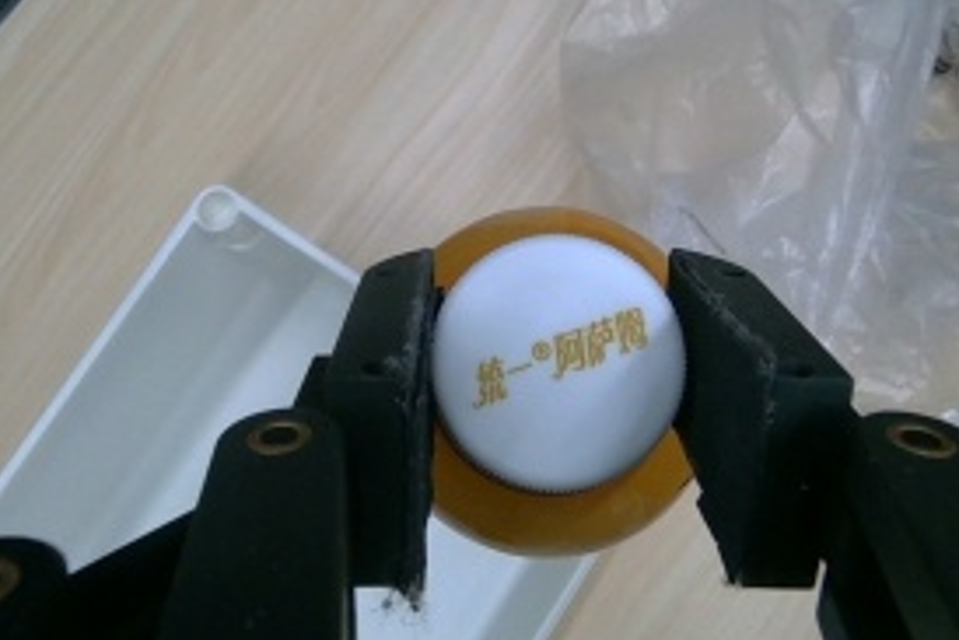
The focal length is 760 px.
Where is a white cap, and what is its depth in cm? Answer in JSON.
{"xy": [561, 361], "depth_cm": 9.1}
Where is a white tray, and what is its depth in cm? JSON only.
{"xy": [232, 313], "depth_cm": 36.4}
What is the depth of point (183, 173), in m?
0.395
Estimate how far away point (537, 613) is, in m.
0.324
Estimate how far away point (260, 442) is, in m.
0.070
